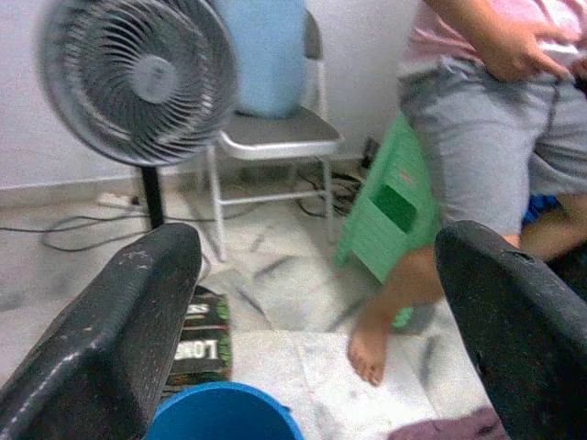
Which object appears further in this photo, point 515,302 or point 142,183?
point 142,183

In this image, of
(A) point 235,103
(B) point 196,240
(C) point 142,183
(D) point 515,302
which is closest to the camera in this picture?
(D) point 515,302

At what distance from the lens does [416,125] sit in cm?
81.2

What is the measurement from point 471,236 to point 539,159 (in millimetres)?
898

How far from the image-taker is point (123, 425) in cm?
6.3

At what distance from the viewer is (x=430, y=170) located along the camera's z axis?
0.764m

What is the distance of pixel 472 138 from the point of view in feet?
2.235

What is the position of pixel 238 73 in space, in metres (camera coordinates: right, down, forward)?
(-0.088, -0.223, 0.568)

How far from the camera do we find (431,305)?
3.682 feet

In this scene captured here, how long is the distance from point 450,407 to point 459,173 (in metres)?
0.573

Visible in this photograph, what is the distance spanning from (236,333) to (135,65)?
2.211 feet

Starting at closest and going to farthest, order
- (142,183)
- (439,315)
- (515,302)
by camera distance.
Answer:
1. (515,302)
2. (142,183)
3. (439,315)

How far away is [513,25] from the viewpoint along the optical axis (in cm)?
63.3

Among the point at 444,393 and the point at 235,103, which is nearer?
the point at 235,103

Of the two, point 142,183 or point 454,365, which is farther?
point 454,365

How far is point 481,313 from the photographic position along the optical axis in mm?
80

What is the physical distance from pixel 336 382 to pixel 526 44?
0.789 metres

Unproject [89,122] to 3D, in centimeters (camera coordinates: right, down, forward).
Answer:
(-27.3, -13.0, 49.4)

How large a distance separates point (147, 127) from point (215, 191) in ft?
1.866

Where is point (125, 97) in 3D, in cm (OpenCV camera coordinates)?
(-23.0, -16.6, 50.4)

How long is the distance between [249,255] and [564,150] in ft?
2.780

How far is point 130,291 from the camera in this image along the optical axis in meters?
0.063

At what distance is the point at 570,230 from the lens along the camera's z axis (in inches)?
35.27
